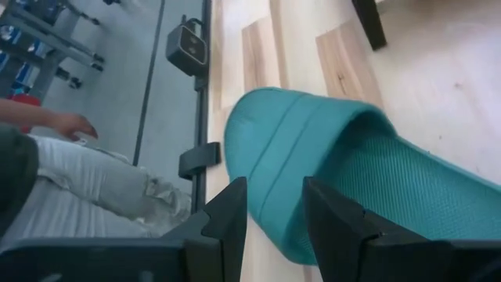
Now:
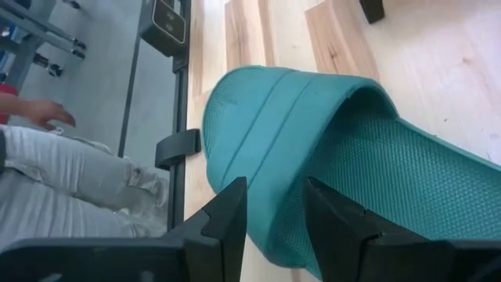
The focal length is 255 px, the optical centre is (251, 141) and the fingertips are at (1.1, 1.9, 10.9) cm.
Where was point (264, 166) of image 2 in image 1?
[281, 176]
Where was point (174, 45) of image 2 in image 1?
[196, 65]
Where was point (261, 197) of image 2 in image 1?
[278, 203]
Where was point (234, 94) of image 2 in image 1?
[253, 112]
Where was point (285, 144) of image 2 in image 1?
[299, 158]
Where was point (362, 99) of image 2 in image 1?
[365, 121]
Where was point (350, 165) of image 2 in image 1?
[355, 176]
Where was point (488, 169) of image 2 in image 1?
[474, 182]
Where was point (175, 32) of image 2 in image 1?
[197, 54]
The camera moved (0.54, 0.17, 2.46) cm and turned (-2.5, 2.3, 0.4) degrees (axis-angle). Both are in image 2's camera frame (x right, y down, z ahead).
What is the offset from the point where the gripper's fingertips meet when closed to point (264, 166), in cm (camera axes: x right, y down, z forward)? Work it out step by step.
In image 1: (281, 176)
Lens distortion: small
Without the rotation = (281, 176) rotated by (2.5, -2.3, -0.4) degrees = (271, 164)
Shift in x = 271 − 264 = 7 px, too small to triangulate
Depth by eye ≈ 12.5 cm
Right of the camera = (x − centre x) × depth ÷ focal length = (264 − 251) × 12.5 ÷ 255 = 0.6 cm
Down from the camera = (y − centre y) × depth ÷ focal length = (166 − 141) × 12.5 ÷ 255 = 1.2 cm
From the fingertips = (right, down, depth) − fingertips = (0.6, 1.2, 12.5) − (1.1, 1.9, 10.9) = (-0.5, -0.7, 1.6) cm
Between the fingers? no
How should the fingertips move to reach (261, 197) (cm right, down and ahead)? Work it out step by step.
In image 1: (278, 203)
Lens distortion: small
Without the rotation = (278, 203) rotated by (2.5, -2.3, -0.4) degrees = (268, 191)
Shift in x = 268 − 261 = 7 px, too small to triangulate
Depth by eye ≈ 12.0 cm
Right of the camera = (x − centre x) × depth ÷ focal length = (261 − 251) × 12.0 ÷ 255 = 0.5 cm
Down from the camera = (y − centre y) × depth ÷ focal length = (197 − 141) × 12.0 ÷ 255 = 2.6 cm
From the fingertips = (right, down, depth) − fingertips = (0.5, 2.6, 12.0) − (1.1, 1.9, 10.9) = (-0.6, 0.7, 1.1) cm
Between the fingers? maybe
